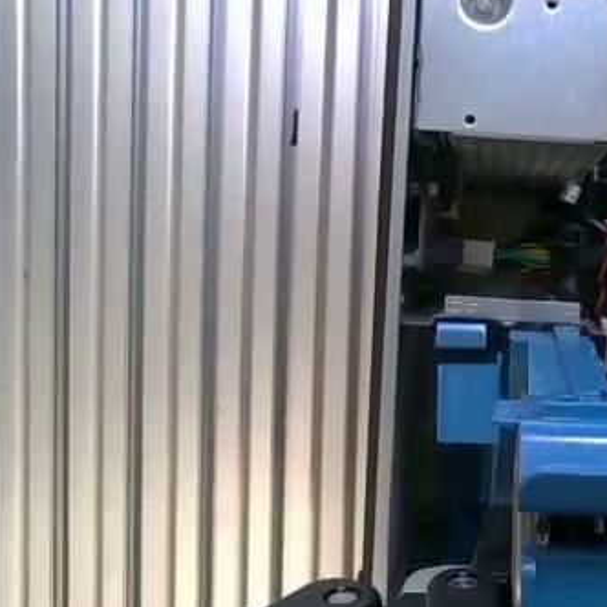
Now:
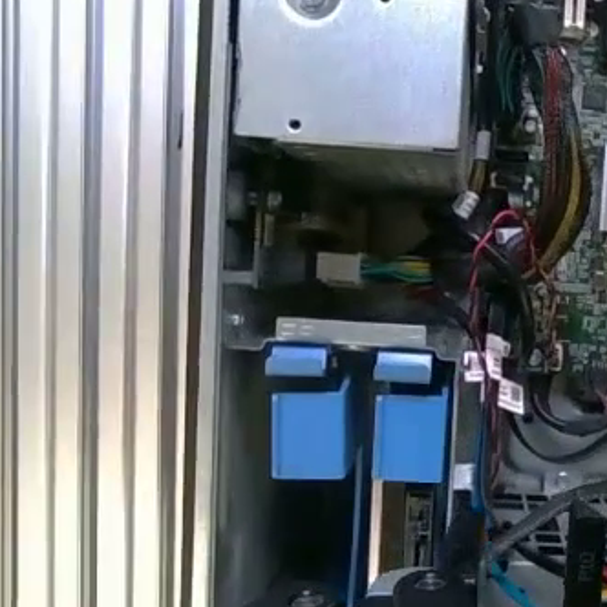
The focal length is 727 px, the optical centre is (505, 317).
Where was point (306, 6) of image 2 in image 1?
[479, 13]
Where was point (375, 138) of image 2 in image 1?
[542, 131]
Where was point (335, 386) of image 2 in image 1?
[492, 359]
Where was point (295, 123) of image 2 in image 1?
[470, 118]
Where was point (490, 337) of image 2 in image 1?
[604, 320]
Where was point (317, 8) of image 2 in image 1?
[489, 14]
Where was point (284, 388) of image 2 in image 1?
[449, 359]
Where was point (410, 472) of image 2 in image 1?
hidden
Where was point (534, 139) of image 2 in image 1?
out of view
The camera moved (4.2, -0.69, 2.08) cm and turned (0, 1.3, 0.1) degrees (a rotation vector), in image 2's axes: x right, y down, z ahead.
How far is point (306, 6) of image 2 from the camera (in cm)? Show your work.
Match in image 1: (479, 13)
Lens distortion: small
Corrected for the turn = (479, 13) rotated by (0, -1.3, -0.1) degrees = (462, 13)
Shift in x = 462 - 306 = 156 px
Pixels from centre = 462 - 505 = -43 px
Depth = (focal length · move right - pixels from centre · move ahead) / shift = (727 · 4.2 - (-43) · 2.08) / 156 = (3053.4 - (-89.44)) / 156 = 3142.84 / 156 = 20.1 cm
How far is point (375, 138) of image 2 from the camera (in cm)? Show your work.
Match in image 1: (542, 131)
Lens distortion: small
Corrected for the turn = (542, 131) rotated by (0, -1.3, -0.1) degrees = (525, 131)
Shift in x = 525 - 375 = 150 px
Pixels from centre = 525 - 505 = 20 px
Depth = (focal length · move right - pixels from centre · move ahead) / shift = (727 · 4.2 - 20 · 2.08) / 150 = (3053.4 - 41.6) / 150 = 3011.8 / 150 = 20.1 cm
